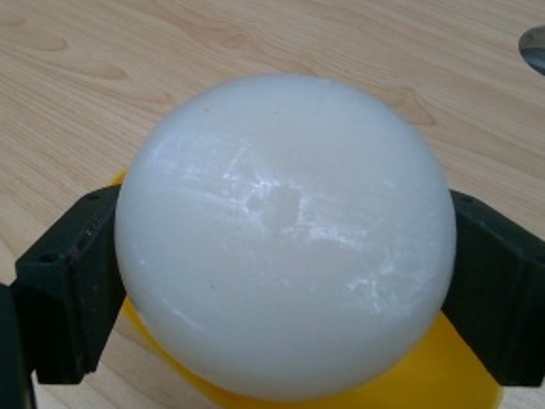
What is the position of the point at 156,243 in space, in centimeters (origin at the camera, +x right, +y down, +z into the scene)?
(-2.1, 0.7, 7.2)

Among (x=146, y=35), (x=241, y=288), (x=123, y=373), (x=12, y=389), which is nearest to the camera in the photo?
(x=12, y=389)

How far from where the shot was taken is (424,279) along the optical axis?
0.07 meters

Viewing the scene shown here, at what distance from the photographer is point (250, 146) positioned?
0.248 ft

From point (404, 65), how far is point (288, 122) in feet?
0.63

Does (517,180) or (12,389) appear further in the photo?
(517,180)

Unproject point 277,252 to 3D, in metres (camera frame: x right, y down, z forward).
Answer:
(0.001, 0.008, 0.069)

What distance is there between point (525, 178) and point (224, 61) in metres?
0.17

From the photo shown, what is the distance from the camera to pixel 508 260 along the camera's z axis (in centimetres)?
7.4

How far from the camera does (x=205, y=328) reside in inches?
2.67

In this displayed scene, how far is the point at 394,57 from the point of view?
246 millimetres

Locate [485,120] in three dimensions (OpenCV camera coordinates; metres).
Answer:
(0.112, -0.045, 0.226)

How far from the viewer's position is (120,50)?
24.4 centimetres

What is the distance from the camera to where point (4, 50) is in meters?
0.24

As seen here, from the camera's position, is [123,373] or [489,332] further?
[123,373]

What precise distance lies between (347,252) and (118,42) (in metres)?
0.23

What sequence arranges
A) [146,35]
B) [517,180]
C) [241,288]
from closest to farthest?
[241,288] → [517,180] → [146,35]

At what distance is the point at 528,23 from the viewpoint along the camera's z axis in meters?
0.27

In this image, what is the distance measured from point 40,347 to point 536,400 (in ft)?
0.56

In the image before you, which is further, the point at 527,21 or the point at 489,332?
the point at 527,21

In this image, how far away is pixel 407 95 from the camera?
233mm

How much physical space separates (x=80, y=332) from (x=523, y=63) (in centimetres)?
27.3

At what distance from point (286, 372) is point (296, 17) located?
243mm
